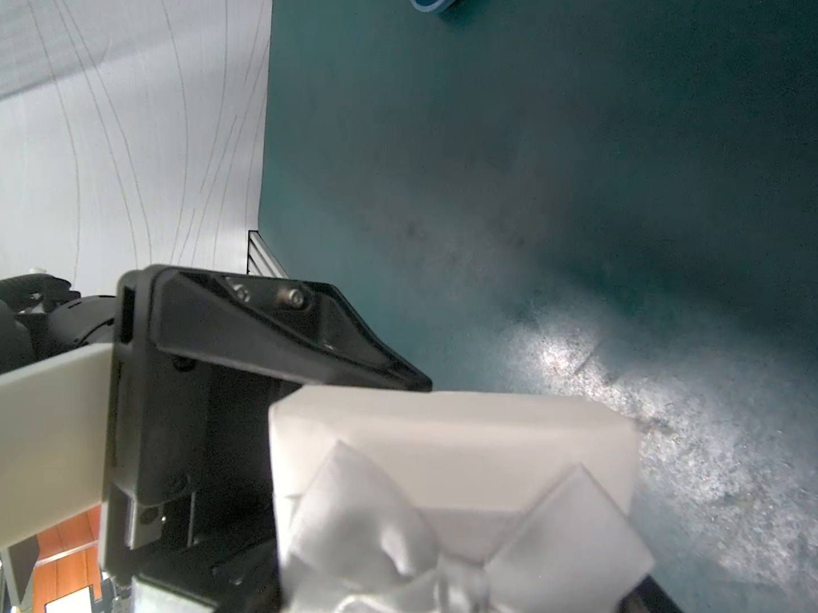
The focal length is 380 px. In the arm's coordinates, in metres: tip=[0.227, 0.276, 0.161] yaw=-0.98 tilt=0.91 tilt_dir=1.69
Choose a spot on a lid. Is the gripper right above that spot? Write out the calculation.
Lid: at (442, 438)
Going straight down, the gripper lands at: (438, 549)
Error right in the image ≈ 0.016 m
Error up in the image ≈ 0.034 m
Image right, in the arm's axes = (cos(yaw), sin(yaw)) = (cos(-0.98), sin(-0.98)) = (0.557, -0.830)
Image up, in the arm's axes = (-sin(yaw), cos(yaw)) = (0.830, 0.557)
Move = error right × image right + error up × image up = 0.016 × (0.557, -0.830) + 0.034 × (0.830, 0.557) = (0.037, 0.006) m
Target = tip + move = (0.227, 0.276) + (0.037, 0.006) = (0.264, 0.282) m
Distance to move = √(0.037² + 0.006²) = 0.037 m
Lined up (within 0.02 m)? 0.037 ≥ 0.02, so no
